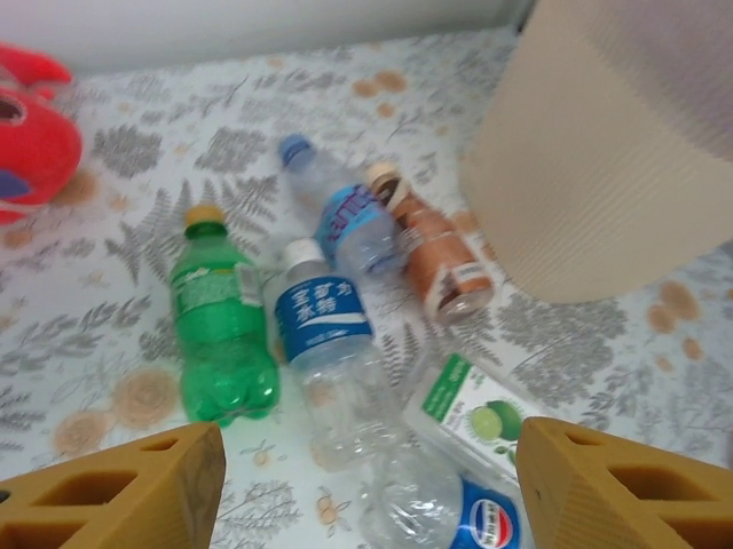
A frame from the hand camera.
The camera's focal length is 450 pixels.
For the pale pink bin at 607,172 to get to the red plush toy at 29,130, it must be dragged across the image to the left.
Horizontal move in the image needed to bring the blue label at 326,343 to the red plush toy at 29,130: left.
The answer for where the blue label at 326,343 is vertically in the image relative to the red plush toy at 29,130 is down.
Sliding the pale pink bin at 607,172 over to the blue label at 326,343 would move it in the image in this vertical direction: down.
